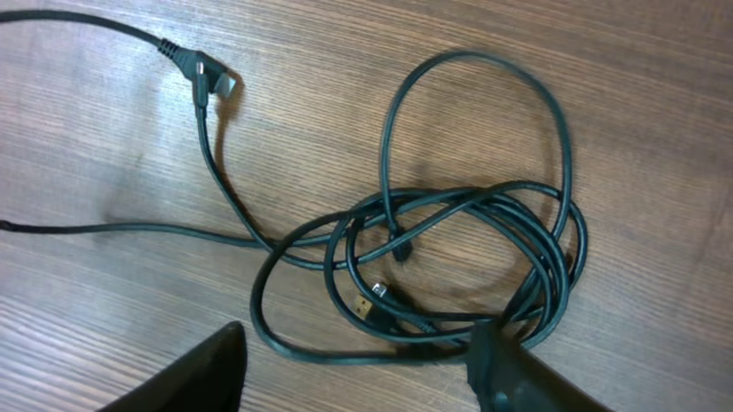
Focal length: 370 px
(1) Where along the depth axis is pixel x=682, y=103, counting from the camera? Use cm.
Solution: Approx. 23.0 cm.
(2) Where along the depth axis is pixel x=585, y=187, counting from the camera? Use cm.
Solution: Approx. 23.7 cm.
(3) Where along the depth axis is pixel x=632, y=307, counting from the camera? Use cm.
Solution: Approx. 23.6 cm.
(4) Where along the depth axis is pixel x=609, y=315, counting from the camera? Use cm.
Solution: Approx. 23.8 cm.
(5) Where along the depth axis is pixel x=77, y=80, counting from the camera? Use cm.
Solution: Approx. 26.9 cm.
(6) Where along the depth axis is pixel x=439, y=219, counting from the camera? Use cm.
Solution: Approx. 22.2 cm.
